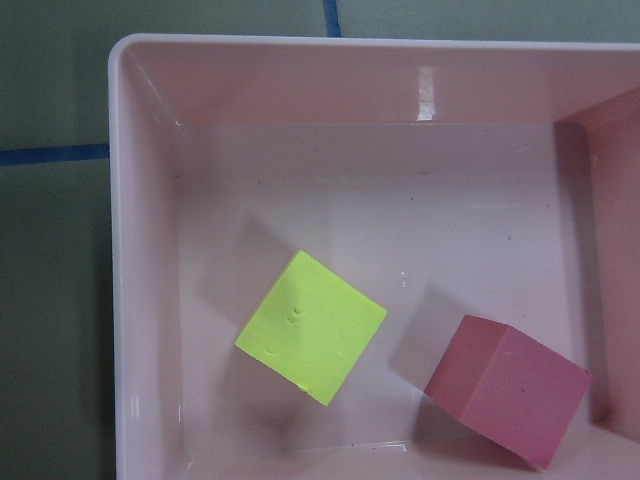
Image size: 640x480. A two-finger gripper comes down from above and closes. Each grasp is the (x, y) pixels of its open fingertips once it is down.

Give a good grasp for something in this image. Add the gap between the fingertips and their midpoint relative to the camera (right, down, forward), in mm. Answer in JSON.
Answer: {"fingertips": [[250, 282], [363, 361]], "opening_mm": 86, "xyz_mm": [-8, 49, 287]}

